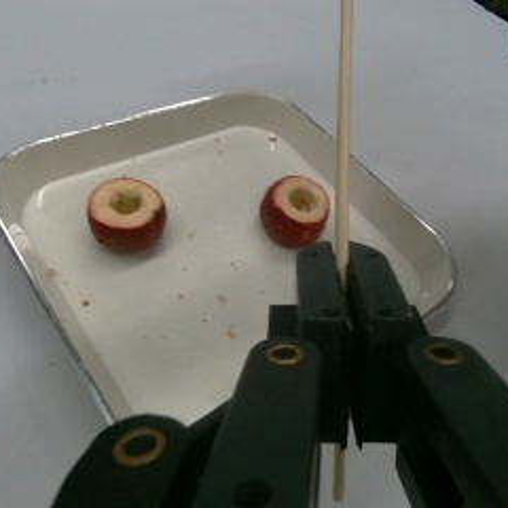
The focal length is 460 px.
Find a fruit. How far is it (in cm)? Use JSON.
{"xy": [125, 206], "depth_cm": 18.4}
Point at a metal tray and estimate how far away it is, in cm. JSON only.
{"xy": [157, 312], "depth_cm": 17.0}
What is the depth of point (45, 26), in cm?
27.2
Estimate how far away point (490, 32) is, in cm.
42.1
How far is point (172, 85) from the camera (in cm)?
26.4
